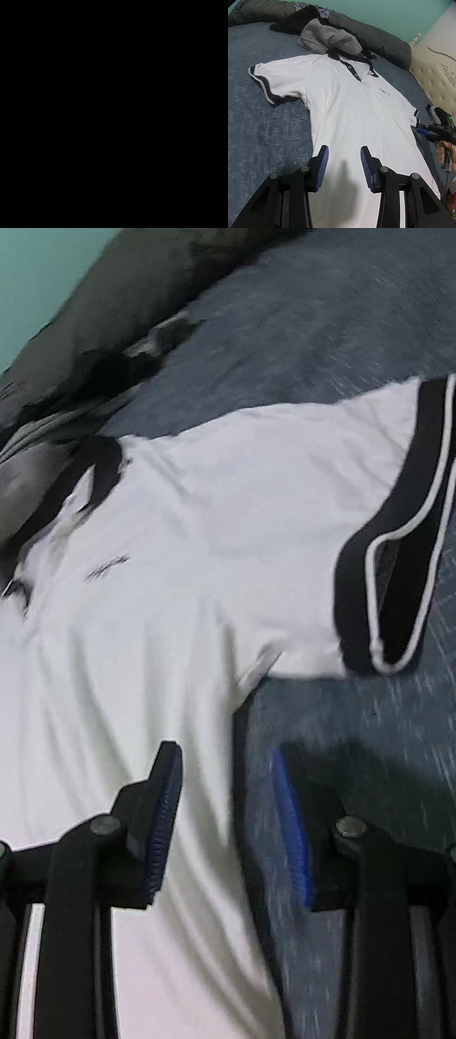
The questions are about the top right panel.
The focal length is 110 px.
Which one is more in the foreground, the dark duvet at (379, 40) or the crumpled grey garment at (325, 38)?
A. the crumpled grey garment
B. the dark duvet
A
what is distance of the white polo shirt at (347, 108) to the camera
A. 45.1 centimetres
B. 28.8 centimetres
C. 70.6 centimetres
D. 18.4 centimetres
B
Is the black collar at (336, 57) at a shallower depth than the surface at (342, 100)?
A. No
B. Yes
A
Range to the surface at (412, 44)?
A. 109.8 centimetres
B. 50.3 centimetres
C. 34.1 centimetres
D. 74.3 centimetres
A
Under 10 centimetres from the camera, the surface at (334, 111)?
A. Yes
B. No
B
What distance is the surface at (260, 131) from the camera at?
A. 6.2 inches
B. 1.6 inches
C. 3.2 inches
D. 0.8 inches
A
